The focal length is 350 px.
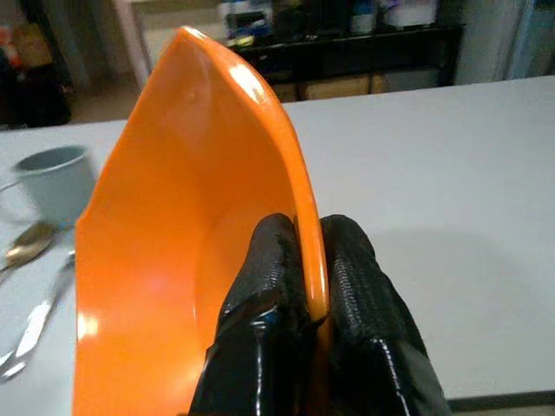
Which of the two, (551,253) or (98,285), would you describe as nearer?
(98,285)

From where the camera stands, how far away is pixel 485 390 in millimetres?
217

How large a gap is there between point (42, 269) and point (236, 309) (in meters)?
0.391

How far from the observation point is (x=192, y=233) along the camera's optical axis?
20.0 cm

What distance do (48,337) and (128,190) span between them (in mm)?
179

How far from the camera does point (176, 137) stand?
0.568 ft

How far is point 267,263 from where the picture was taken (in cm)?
6.9

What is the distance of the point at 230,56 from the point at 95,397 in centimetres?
18.5

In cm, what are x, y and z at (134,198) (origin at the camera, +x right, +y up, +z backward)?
(-8.2, 0.4, -20.2)

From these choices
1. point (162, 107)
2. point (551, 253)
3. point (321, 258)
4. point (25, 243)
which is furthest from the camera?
point (25, 243)

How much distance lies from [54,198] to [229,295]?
1.351 ft

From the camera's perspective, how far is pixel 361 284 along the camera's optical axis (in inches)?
2.53

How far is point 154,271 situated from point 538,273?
0.301m

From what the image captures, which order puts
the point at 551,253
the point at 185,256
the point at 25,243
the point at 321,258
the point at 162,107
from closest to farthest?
1. the point at 321,258
2. the point at 162,107
3. the point at 185,256
4. the point at 551,253
5. the point at 25,243

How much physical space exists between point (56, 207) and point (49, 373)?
0.208 meters

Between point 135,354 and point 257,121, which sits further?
point 135,354

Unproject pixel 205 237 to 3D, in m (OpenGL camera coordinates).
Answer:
(-0.040, -0.017, -0.195)

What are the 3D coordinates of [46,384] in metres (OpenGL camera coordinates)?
(-0.165, -0.128, -0.251)

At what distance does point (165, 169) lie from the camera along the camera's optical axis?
18.9 centimetres

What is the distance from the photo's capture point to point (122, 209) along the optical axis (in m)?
0.205

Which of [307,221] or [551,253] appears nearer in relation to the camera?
[307,221]

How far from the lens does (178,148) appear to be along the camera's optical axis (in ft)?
0.582

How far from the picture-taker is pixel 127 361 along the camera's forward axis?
193 millimetres
